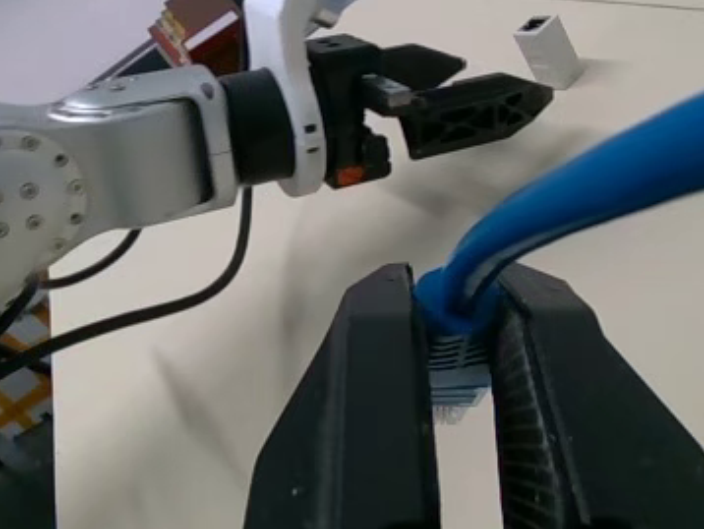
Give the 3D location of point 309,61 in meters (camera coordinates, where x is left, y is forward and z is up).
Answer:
(0.017, 0.316, 0.084)

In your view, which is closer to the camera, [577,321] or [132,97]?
[577,321]

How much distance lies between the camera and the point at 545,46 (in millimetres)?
368

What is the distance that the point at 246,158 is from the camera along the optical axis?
319mm

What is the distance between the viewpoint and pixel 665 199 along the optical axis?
2.28 inches

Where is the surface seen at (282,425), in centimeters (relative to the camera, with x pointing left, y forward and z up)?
(0.6, 7.1, -1.4)

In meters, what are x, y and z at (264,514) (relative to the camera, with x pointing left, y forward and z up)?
(0.007, 0.064, -0.020)

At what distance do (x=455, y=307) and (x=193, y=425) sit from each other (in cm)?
27.8

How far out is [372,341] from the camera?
0.075 meters

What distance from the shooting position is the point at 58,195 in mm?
281

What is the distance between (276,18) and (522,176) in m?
0.126

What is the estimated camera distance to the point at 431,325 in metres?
0.086

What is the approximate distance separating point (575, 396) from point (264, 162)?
266 mm

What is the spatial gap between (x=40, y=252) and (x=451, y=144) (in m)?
0.168

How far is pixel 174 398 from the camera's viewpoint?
0.366 m

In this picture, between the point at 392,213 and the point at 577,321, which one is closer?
the point at 577,321

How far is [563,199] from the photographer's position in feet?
0.203

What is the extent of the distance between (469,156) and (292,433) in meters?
0.321

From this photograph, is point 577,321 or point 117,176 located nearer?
point 577,321

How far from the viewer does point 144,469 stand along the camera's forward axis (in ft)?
1.107
